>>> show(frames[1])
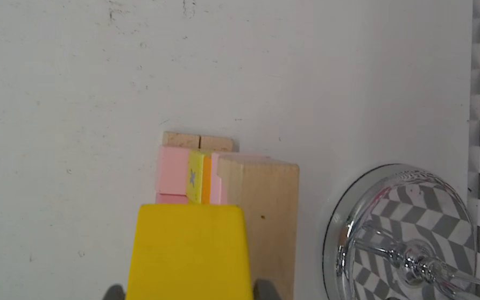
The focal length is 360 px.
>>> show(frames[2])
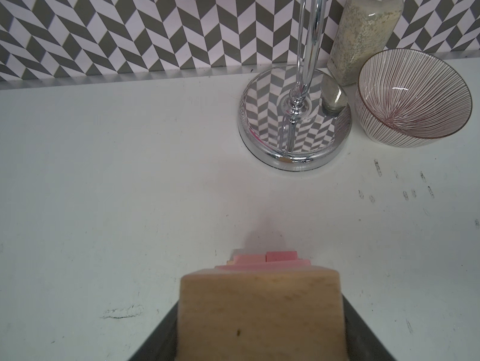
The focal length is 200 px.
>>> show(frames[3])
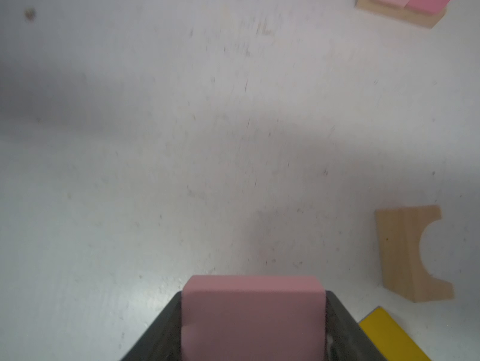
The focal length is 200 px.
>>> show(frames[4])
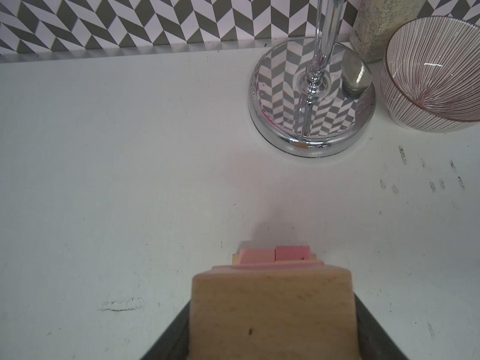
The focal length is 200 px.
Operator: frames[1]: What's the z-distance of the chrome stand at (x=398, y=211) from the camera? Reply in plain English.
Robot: Roughly 33.5 centimeters from the viewpoint.
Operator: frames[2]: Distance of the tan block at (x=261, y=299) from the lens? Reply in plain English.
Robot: 6.7 centimeters, roughly.
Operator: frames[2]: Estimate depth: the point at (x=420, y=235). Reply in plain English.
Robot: The depth is 19.4 centimeters.
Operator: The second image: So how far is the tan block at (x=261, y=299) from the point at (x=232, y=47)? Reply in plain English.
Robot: About 33.5 centimeters, straight-line.
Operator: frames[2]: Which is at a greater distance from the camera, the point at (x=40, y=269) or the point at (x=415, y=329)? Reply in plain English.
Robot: the point at (x=40, y=269)
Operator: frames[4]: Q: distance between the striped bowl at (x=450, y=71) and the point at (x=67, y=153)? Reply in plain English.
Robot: That's roughly 44.1 centimeters.
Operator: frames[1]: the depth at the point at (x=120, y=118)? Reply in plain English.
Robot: 25.3 centimeters or so.
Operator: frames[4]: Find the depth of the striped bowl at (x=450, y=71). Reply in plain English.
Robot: Looks like 18.9 centimeters.
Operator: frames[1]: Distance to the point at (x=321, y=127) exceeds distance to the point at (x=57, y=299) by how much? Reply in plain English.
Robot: Close to 8.0 centimeters.
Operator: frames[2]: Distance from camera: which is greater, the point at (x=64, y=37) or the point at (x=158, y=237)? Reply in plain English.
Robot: I'd go with the point at (x=64, y=37).
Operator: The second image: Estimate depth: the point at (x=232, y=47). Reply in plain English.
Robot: Depth: 31.4 centimeters.
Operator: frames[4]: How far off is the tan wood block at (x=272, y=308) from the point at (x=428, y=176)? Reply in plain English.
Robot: It's about 22.6 centimeters.
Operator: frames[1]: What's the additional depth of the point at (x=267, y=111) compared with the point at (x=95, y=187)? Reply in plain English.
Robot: 5.2 centimeters.
